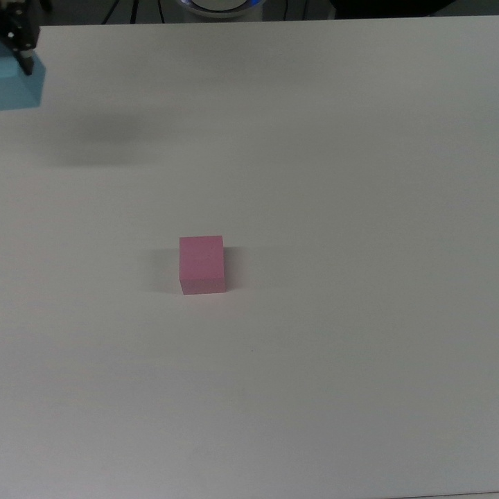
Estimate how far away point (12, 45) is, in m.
0.68
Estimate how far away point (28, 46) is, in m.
0.68
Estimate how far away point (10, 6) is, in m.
0.64
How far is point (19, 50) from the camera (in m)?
0.69
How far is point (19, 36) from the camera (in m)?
0.69
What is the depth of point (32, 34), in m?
0.67
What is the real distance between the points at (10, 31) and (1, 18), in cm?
1.7
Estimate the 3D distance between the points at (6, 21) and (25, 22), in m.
0.04
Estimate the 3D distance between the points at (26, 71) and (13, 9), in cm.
9.7
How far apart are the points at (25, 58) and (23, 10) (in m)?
0.08
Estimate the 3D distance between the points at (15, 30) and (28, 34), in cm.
3.4
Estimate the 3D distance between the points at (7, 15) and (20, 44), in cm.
3.2
